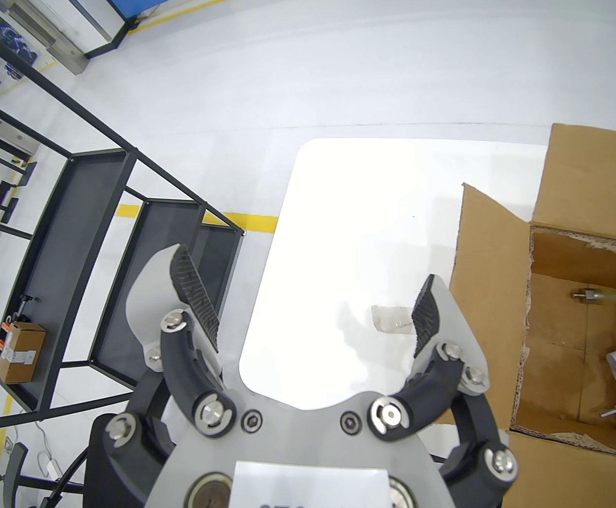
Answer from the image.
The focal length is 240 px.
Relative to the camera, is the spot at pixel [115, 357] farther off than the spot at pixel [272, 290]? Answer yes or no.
Yes
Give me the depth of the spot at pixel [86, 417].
Roughly 1210 mm
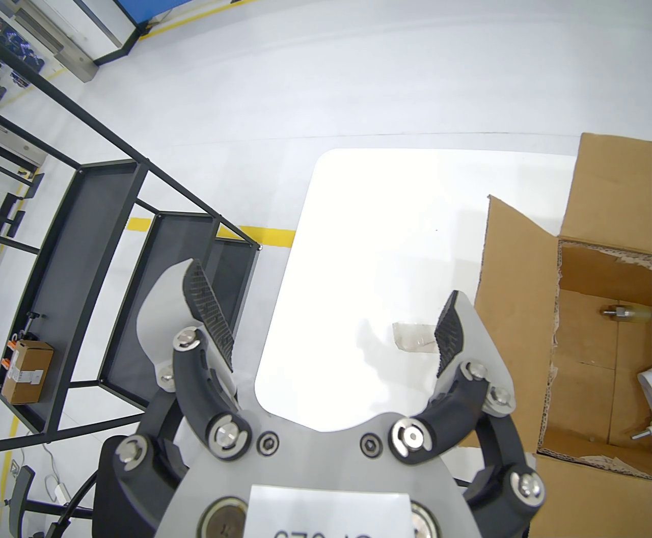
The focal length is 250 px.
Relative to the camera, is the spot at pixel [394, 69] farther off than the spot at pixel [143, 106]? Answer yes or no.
No
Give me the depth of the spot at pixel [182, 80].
Roughly 2000 mm
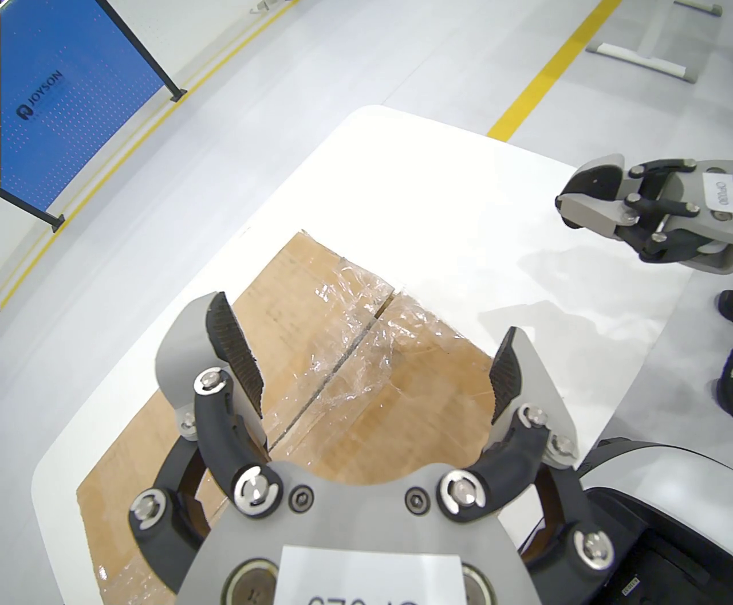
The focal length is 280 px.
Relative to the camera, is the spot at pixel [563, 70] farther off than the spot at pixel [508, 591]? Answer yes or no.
Yes
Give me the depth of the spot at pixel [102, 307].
Roughly 1512 mm
